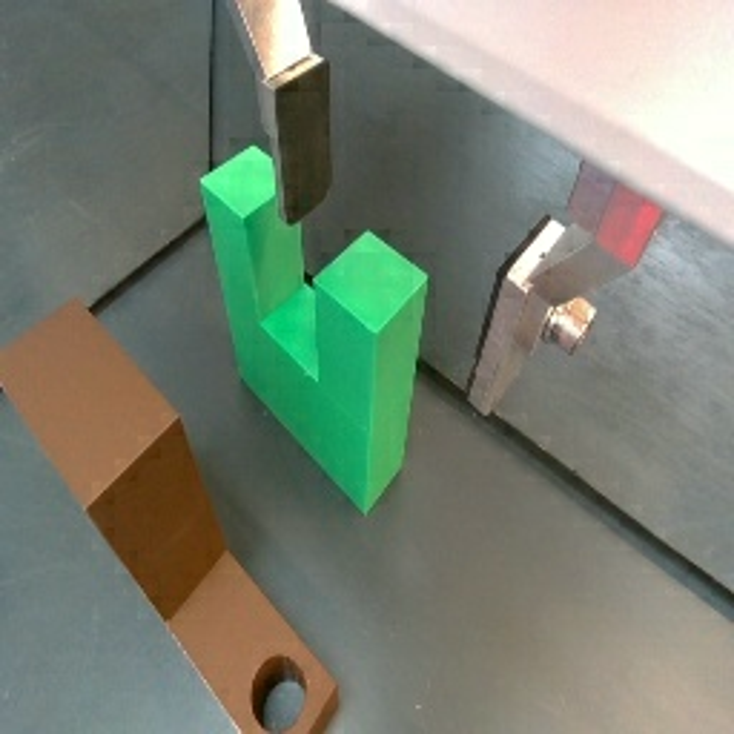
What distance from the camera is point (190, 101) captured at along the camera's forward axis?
0.329 meters

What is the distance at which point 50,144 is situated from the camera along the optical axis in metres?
0.272

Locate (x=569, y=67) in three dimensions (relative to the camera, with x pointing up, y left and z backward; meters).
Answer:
(0.034, -0.031, -0.066)

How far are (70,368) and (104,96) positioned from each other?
21.8cm

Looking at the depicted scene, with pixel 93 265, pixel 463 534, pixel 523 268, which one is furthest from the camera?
pixel 93 265

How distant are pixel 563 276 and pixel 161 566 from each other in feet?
0.462

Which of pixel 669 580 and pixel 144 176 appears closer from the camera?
pixel 669 580

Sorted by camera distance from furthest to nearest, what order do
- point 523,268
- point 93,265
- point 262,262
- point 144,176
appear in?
point 144,176
point 93,265
point 262,262
point 523,268

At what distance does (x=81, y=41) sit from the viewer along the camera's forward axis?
0.284m

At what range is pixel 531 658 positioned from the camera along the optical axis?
195 mm

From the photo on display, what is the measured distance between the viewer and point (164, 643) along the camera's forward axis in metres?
0.194

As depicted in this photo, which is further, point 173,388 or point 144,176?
point 144,176

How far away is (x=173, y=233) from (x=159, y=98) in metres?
0.071

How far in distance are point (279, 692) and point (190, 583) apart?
2.03 inches

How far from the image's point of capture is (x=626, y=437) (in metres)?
0.220

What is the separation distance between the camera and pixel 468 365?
0.253 metres

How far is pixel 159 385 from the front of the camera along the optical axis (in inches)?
10.34

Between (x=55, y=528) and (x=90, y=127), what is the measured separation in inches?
7.48

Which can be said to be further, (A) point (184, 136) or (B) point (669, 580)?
(A) point (184, 136)

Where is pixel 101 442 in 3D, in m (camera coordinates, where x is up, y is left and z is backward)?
(-0.015, 0.072, -0.126)

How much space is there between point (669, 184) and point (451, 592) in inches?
6.91

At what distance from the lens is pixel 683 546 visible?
209 mm

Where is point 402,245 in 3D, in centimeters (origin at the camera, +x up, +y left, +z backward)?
(5.7, -2.7, -27.2)
